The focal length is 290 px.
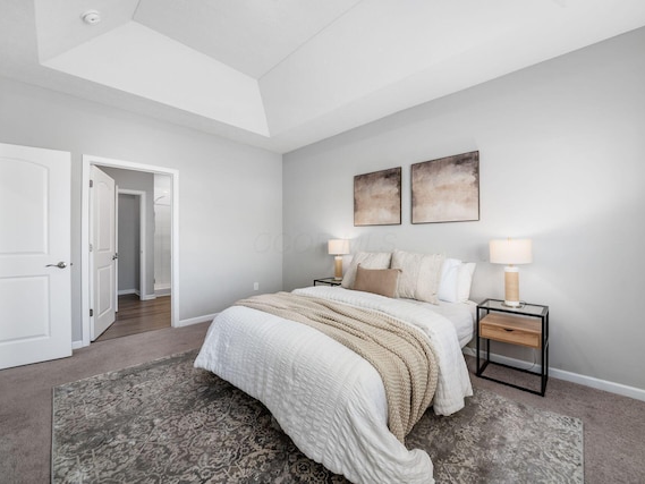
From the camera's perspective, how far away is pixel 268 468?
1439 mm

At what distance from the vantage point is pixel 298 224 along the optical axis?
4.72 m

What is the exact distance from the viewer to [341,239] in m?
3.91

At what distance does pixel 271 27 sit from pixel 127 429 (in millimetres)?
3398

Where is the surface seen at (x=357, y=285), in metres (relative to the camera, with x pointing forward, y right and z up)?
(2.95, 0.37, -0.44)

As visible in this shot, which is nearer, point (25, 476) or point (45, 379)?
point (25, 476)

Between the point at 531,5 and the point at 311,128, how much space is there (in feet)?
8.10

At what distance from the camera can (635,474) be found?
55.0 inches

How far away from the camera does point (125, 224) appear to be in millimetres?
6121

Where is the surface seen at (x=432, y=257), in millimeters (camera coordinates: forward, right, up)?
(2793, 1079, -155)

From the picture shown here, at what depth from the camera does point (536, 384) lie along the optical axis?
2267 millimetres

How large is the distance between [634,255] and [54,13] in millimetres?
4685

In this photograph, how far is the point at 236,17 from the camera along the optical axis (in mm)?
2623

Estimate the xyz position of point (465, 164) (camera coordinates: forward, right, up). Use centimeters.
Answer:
(287, 144, 78)

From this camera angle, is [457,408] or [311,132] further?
[311,132]

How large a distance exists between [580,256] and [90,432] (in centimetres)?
365

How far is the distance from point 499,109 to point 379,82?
3.80ft

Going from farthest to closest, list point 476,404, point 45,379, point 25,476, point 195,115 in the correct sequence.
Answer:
point 195,115
point 45,379
point 476,404
point 25,476

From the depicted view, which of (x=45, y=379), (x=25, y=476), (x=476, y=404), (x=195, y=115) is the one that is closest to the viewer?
(x=25, y=476)

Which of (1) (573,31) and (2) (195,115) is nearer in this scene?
(1) (573,31)

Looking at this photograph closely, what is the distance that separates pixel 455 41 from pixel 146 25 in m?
2.83

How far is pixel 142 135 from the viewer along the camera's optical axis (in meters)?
3.50

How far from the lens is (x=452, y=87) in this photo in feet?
9.36
